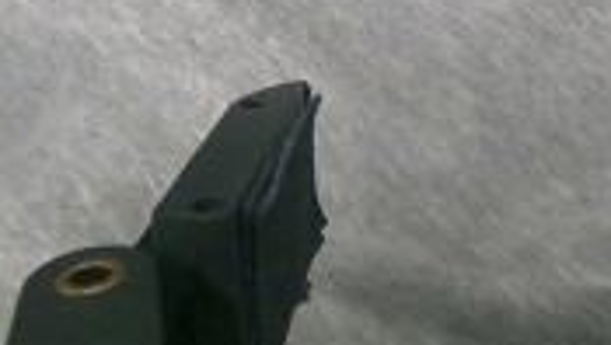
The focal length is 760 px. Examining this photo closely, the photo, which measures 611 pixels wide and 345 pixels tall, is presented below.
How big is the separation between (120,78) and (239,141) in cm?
7.9

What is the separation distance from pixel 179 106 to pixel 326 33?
0.03 m

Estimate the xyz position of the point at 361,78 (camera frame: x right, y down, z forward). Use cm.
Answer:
(1.2, -1.9, 15.2)

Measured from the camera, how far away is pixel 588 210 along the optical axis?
0.428 feet

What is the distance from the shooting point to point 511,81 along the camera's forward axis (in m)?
0.14

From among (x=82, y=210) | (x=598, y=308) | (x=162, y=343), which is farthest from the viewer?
(x=82, y=210)

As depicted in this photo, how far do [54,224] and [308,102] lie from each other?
0.224ft

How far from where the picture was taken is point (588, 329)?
12.1 cm

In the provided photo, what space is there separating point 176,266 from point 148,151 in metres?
0.08

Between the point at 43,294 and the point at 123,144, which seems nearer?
the point at 43,294

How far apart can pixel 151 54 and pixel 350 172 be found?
0.169 feet

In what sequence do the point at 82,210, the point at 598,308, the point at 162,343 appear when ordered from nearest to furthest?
the point at 162,343
the point at 598,308
the point at 82,210

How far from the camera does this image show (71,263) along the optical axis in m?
0.08

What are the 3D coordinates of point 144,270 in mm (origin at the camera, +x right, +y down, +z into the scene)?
(-14, 9, 74)

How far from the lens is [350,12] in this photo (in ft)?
0.52

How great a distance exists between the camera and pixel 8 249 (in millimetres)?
148

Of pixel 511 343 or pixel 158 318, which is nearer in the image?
pixel 158 318

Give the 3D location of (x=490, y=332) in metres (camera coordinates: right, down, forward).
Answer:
(0.031, 0.027, 0.125)

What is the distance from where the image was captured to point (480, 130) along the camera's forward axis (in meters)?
0.14

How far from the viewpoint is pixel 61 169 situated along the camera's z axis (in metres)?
0.15

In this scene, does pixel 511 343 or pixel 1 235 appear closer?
pixel 511 343

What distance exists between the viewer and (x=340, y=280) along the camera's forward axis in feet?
0.44
